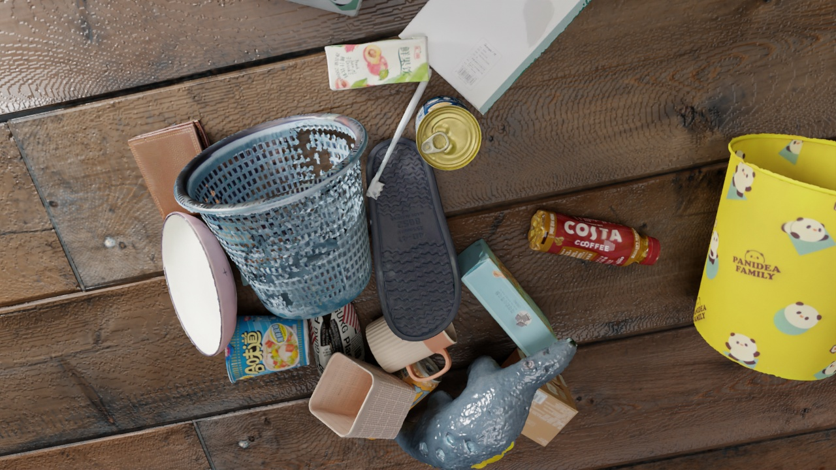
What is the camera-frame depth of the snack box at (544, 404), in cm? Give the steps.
Edge pixels: (517, 349), (545, 446)
Actual span across the line of sight ≈ 15.1 cm
Span in pixels = sqrt((545 - 517)^2 + (446 - 349)^2) = 101 px
Focal length ≈ 600 px
Depth = focal length * actual span / span in pixels = 600 * 15.1 / 101 = 89.7 cm
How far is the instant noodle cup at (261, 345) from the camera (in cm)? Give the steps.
Edge pixels: (225, 350), (309, 350)
Actual span across the line of sight ≈ 12.0 cm
Span in pixels = 309 - 225 = 84 px
Depth = focal length * actual span / span in pixels = 600 * 12.0 / 84 = 85.7 cm
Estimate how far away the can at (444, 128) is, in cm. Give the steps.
Edge pixels: (447, 96), (447, 170)
Actual span across the line of sight ≈ 9.1 cm
Span in pixels = 170 - 96 = 74 px
Depth = focal length * actual span / span in pixels = 600 * 9.1 / 74 = 73.8 cm
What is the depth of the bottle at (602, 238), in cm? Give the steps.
Edge pixels: (529, 228), (660, 253)
Actual span across the line of sight ≈ 18.3 cm
Span in pixels = sqrt((660 - 529)^2 + (253 - 228)^2) = 133 px
Depth = focal length * actual span / span in pixels = 600 * 18.3 / 133 = 82.6 cm
